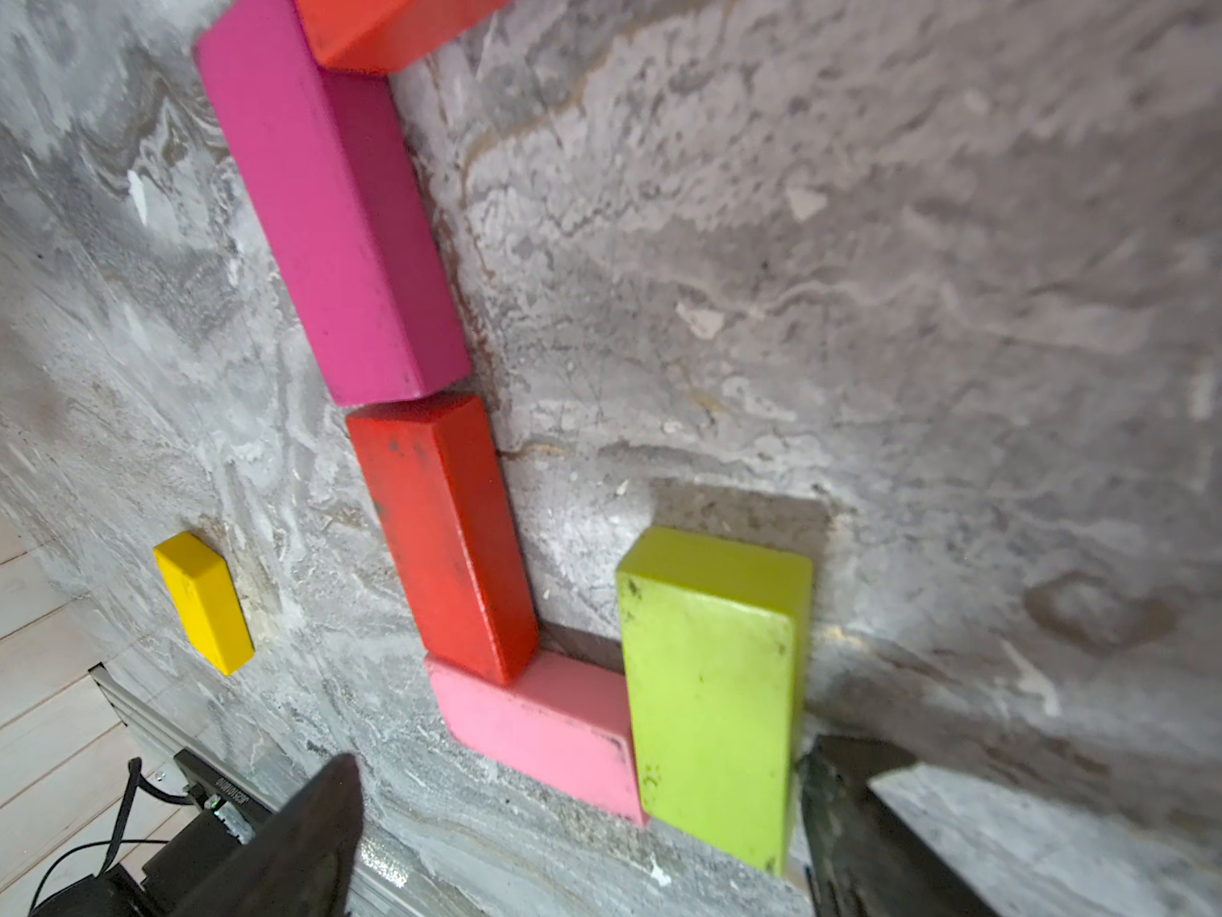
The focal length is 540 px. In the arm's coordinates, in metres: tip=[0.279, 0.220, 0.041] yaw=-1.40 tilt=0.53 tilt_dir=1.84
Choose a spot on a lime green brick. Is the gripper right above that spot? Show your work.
Lime green brick: pixel (708, 697)
Where the gripper would land: (630, 718)
Gap right in the picture ~ 0.015 m
Gap up in the picture ~ 0.015 m
Picture right, in the arm's axes = (cos(yaw), sin(yaw)) = (cos(-1.40), sin(-1.40)) = (0.170, -0.985)
Picture up, in the arm's axes = (-sin(yaw), cos(yaw)) = (0.985, 0.170)
Move = gap right * picture right + gap up * picture up = 0.015 * (0.170, -0.985) + 0.015 * (0.985, 0.170) = (0.017, -0.012) m
New position = tip + move = (0.279, 0.220) + (0.017, -0.012) = (0.296, 0.208) m
Length of the move = sqrt(0.017**2 + (-0.012)**2) = 0.021 m
Lined up (within 0.02 m)? 0.021 >= 0.02, so no
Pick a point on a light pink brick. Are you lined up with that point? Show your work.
Light pink brick: pixel (540, 730)
Where the gripper would land: (630, 718)
Gap right in the picture ~ -0.022 m
Gap up in the picture ~ -0.017 m
Picture right, in the arm's axes = (cos(yaw), sin(yaw)) = (cos(-1.40), sin(-1.40)) = (0.170, -0.985)
Picture up, in the arm's axes = (-sin(yaw), cos(yaw)) = (0.985, 0.170)
Move = gap right * picture right + gap up * picture up = -0.022 * (0.170, -0.985) + (-0.017) * (0.985, 0.170) = (-0.020, 0.019) m
New position = tip + move = (0.279, 0.220) + (-0.020, 0.019) = (0.259, 0.239) m
Length of the move = sqrt((-0.020)**2 + 0.019**2) = 0.028 m
Lined up (within 0.02 m)? 0.028 >= 0.02, so no
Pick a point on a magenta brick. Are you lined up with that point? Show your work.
Magenta brick: pixel (338, 210)
Where the gripper would land: (630, 718)
Gap right in the picture ~ -0.055 m
Gap up in the picture ~ 0.083 m
Picture right, in the arm's axes = (cos(yaw), sin(yaw)) = (cos(-1.40), sin(-1.40)) = (0.170, -0.985)
Picture up, in the arm's axes = (-sin(yaw), cos(yaw)) = (0.985, 0.170)
Move = gap right * picture right + gap up * picture up = -0.055 * (0.170, -0.985) + 0.083 * (0.985, 0.170) = (0.072, 0.068) m
New position = tip + move = (0.279, 0.220) + (0.072, 0.068) = (0.351, 0.288) m
Length of the move = sqrt(0.072**2 + 0.068**2) = 0.099 m
Lined up (within 0.02 m)? 0.099 >= 0.02, so no
